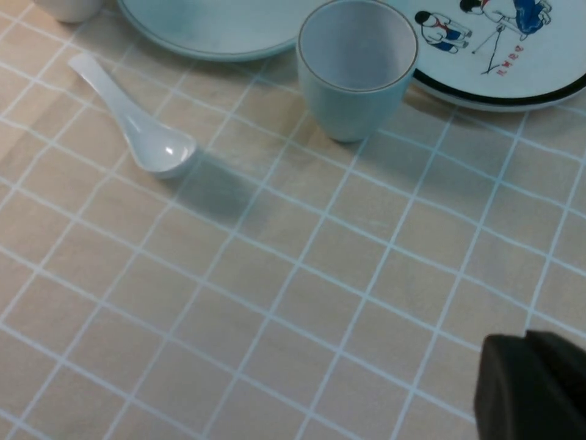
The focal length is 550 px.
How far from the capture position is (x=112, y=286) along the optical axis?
352mm

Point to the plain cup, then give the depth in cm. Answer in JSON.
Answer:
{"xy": [354, 74], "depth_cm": 38.0}

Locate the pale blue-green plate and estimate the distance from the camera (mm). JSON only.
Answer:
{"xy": [211, 24], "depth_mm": 434}

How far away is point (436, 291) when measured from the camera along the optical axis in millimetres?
347

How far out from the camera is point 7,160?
15.41 inches

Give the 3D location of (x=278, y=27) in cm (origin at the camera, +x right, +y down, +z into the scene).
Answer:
(-1.1, -14.7, 43.0)

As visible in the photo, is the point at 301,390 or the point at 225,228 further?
the point at 225,228

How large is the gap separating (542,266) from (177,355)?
238 millimetres

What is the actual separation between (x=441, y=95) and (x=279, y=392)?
22.9 centimetres

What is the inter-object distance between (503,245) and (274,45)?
0.709 ft

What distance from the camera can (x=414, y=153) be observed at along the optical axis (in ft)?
1.278

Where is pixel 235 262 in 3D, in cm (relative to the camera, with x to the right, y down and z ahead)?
(-3.7, 2.7, 35.8)

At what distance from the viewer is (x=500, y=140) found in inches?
15.50

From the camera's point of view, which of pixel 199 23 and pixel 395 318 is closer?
pixel 395 318

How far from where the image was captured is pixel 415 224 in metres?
0.367

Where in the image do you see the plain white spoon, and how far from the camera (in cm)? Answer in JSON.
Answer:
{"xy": [144, 131], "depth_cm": 39.2}

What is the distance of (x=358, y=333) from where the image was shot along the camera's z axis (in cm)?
33.7

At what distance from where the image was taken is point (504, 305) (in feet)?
1.124

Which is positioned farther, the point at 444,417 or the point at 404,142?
the point at 404,142

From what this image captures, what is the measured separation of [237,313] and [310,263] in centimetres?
5.6
